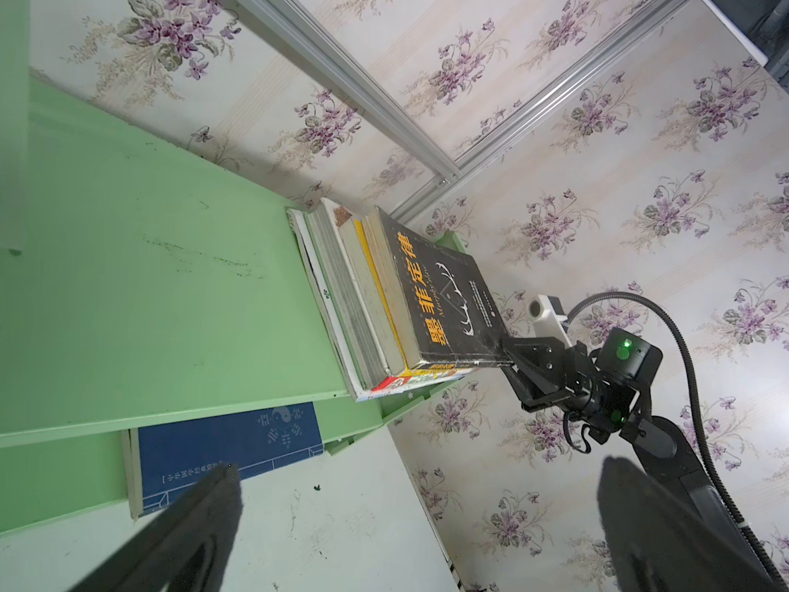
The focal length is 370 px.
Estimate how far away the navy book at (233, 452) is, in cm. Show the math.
Actual size ~ 17.7 cm
Edges: (126, 475), (319, 434)
Size in the image = sqrt((319 - 126)**2 + (475 - 434)**2) = 197 px
Depth = focal length * actual size / size in the image = 370 * 17.7 / 197 = 33.2 cm
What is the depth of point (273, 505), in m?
0.492
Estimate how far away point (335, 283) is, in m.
0.341
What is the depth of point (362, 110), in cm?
58.8
